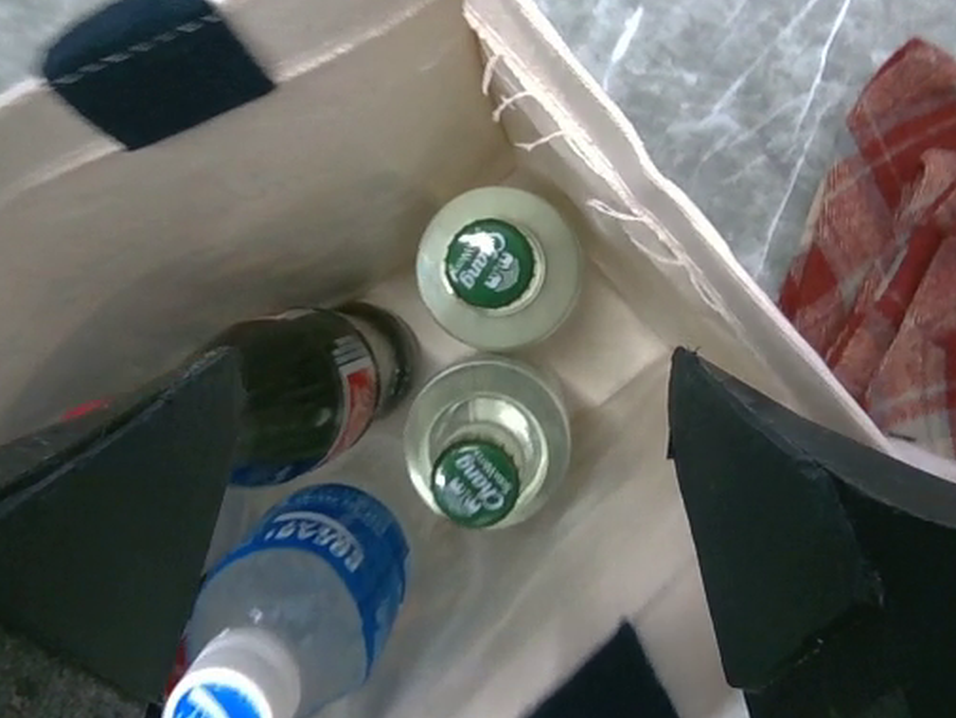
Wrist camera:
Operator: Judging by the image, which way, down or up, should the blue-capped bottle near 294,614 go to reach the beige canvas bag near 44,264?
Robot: Up.
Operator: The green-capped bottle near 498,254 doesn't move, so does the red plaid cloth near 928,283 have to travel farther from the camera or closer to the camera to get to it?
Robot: Closer.
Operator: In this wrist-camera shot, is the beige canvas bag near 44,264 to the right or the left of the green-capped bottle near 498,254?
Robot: Left.
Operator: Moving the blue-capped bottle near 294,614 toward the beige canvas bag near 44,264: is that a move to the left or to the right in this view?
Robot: Left.
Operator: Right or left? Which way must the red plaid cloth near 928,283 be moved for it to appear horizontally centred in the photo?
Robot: Left.
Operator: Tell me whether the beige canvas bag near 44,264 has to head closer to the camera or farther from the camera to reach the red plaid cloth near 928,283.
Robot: Farther.
